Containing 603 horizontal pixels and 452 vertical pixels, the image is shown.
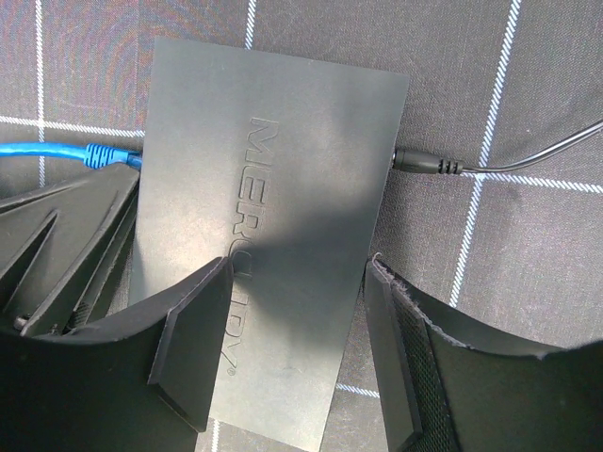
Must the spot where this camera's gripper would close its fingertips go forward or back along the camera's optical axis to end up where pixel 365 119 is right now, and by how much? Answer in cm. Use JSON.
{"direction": "back", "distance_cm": 2.1}

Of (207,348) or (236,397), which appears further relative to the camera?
(236,397)

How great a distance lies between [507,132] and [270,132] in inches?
3.65

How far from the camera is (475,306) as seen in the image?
158 mm

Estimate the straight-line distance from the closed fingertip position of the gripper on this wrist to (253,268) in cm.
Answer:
1.7

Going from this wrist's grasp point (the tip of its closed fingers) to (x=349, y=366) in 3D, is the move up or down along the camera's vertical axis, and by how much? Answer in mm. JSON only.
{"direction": "down", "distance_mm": 49}

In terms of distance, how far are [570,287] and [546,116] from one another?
70mm

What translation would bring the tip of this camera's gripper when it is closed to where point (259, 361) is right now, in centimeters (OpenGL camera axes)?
(-1.5, -3.9, -0.5)

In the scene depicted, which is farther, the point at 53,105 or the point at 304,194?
the point at 53,105

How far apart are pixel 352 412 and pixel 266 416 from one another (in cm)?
4.5

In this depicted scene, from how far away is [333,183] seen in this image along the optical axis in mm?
136

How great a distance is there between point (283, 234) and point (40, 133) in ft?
0.474

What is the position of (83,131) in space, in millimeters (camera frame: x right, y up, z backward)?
(-110, 47, -183)

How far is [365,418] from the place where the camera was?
0.178 meters

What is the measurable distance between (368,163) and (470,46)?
64mm

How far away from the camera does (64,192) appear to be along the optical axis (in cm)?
15.1

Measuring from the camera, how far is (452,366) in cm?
6.3

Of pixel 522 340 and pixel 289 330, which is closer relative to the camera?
pixel 522 340

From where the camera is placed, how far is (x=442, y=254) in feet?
0.516

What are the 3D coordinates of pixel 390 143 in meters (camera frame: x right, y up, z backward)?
(0.031, 0.029, -0.129)

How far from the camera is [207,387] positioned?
115mm

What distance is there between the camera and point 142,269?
157 mm

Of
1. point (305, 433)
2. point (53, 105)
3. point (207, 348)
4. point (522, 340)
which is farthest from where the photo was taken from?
point (53, 105)

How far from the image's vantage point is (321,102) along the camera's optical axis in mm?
131

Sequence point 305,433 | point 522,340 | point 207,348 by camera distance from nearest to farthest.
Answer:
point 522,340 → point 207,348 → point 305,433

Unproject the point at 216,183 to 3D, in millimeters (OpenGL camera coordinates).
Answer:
(-34, 17, -144)
